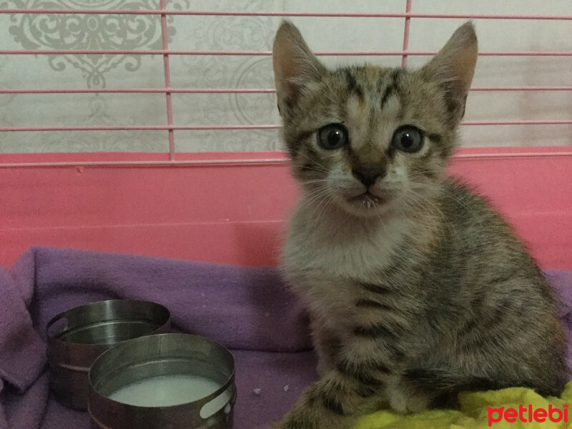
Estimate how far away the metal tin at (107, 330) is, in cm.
27.6
